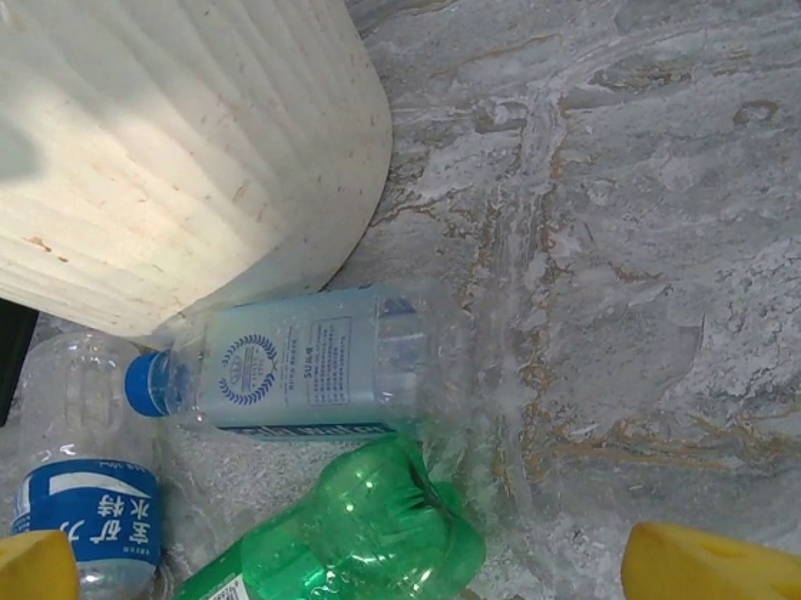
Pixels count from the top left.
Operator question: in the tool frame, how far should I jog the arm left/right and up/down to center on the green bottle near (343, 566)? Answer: 0.1 centimetres to the left, 7.0 centimetres down
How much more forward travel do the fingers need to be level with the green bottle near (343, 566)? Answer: 6.4 centimetres
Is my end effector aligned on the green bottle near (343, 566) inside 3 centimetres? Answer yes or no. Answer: No
